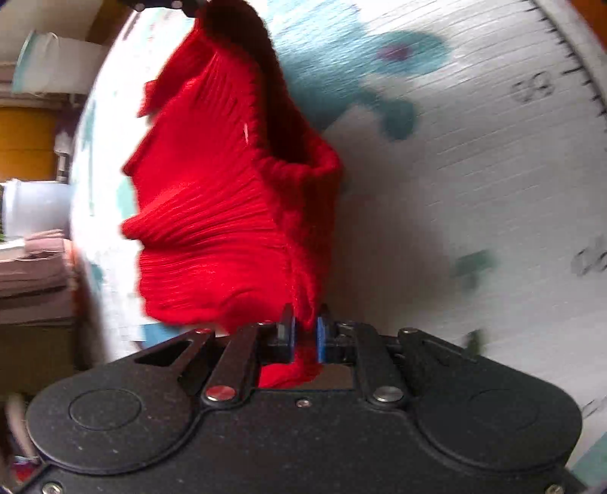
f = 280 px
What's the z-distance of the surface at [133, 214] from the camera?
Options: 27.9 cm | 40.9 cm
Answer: 40.9 cm
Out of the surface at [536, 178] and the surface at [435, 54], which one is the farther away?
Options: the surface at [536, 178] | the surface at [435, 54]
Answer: the surface at [435, 54]
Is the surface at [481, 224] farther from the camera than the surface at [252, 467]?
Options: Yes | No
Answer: Yes
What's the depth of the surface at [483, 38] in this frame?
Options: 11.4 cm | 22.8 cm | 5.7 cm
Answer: 11.4 cm
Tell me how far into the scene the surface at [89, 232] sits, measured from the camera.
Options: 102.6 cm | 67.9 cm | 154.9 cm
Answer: 67.9 cm
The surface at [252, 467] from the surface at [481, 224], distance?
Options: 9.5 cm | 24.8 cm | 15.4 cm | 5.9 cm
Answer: 15.4 cm
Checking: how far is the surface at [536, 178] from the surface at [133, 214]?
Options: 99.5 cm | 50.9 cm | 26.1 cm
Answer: 50.9 cm
